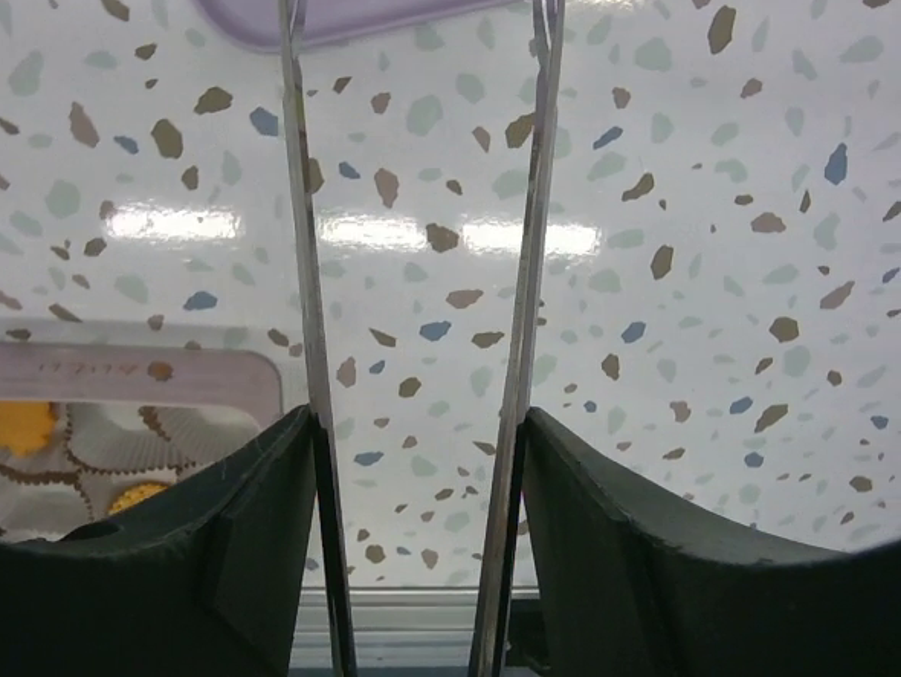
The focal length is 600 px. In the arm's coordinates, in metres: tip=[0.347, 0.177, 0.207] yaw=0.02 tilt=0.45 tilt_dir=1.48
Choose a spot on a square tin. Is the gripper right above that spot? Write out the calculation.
Square tin: pixel (78, 373)
Where the gripper would land: (403, 232)
Gap right in the picture ≈ -0.178 m
Gap up in the picture ≈ -0.067 m
Picture right, in the arm's axes = (cos(yaw), sin(yaw)) = (cos(0.02), sin(0.02)) = (1.000, 0.020)
Picture up, in the arm's axes = (-sin(yaw), cos(yaw)) = (-0.020, 1.000)
Move = gap right × picture right + gap up × picture up = -0.178 × (1.000, 0.020) + (-0.067) × (-0.020, 1.000) = (-0.177, -0.071) m
New position = tip + move = (0.347, 0.177) + (-0.177, -0.071) = (0.170, 0.106) m
Distance to move = √((-0.177)² + (-0.071)²) = 0.191 m
Lined up (within 0.02 m)? 0.191 ≥ 0.02, so no
